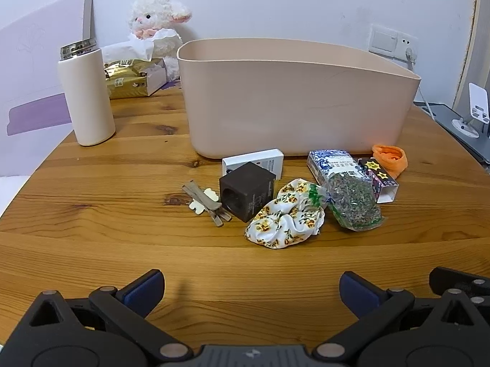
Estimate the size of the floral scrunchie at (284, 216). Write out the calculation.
Real size ≈ 5.9 cm
Edges: (265, 247), (319, 191)
Size in pixels = √((319 − 265)² + (247 − 191)²) = 78 px
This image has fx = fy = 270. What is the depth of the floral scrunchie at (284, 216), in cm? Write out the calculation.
Depth = focal length × real size ÷ size in pixels = 270 × 5.9 ÷ 78 = 20.4 cm
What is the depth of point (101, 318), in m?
0.077
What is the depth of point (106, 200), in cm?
24.7
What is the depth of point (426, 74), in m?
0.655
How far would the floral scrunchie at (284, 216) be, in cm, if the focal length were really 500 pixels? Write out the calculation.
Depth = focal length × real size ÷ size in pixels = 500 × 5.9 ÷ 78 = 37.8 cm
